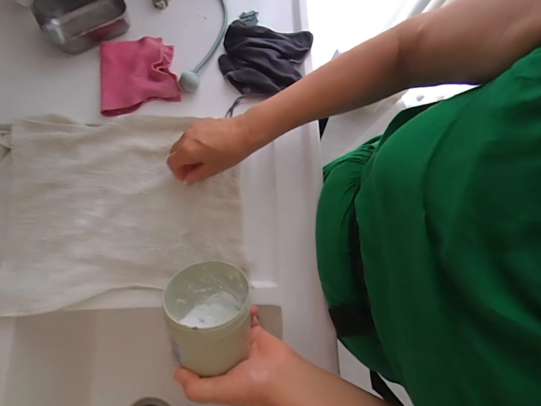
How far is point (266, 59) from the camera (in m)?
0.480
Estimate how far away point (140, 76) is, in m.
0.477
